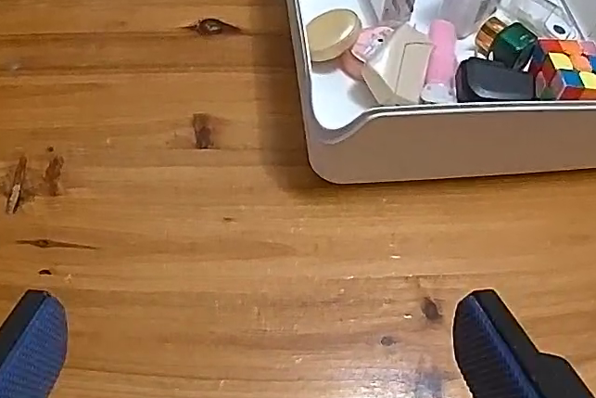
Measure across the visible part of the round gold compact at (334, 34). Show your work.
Actual size ≈ 4.2 cm
Endpoints: (307, 41), (361, 28)
Apparent size = √((361 − 307)² + (41 − 28)²) = 56 px
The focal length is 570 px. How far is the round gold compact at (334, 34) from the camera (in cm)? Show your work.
Depth = focal length × actual size / apparent size = 570 × 4.2 / 56 = 42.8 cm
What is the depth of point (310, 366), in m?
0.303
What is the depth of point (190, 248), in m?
0.349
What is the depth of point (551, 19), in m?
0.448
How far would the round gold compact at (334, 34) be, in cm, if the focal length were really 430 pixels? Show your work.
Depth = focal length × actual size / apparent size = 430 × 4.2 / 56 = 32.2 cm
